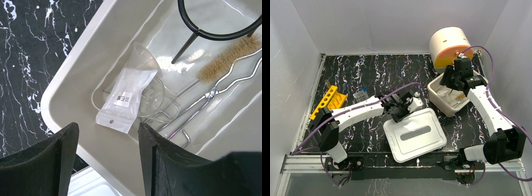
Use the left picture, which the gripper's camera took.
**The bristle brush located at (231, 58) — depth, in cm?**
27 cm

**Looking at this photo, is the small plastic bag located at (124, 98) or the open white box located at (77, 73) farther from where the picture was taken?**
the small plastic bag

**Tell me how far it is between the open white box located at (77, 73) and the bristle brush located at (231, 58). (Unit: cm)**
22 cm

